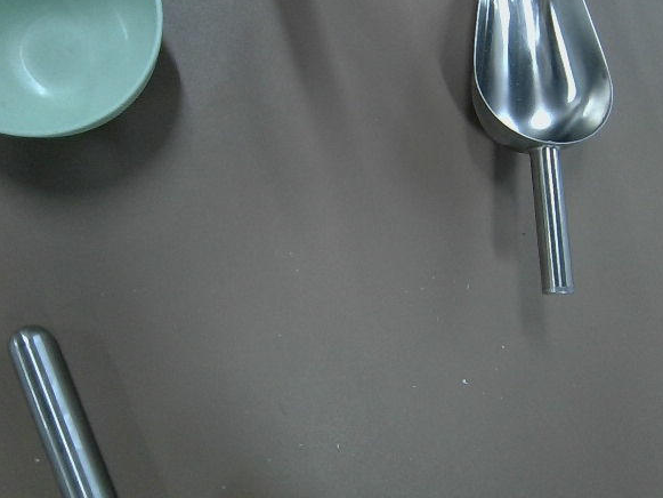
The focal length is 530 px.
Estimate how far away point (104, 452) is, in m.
0.328
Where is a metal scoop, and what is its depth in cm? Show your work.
Position in the image: (541, 86)
Opposite edges: (483, 127), (594, 131)
Span in pixels = √((594 - 483)² + (131 - 127)²) = 111 px
Physical span ≈ 7.2 cm
Distance from the camera = focal length · physical span / span in pixels = 530 · 7.2 / 111 = 34.4 cm
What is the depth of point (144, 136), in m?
0.344
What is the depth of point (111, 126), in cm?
34.1
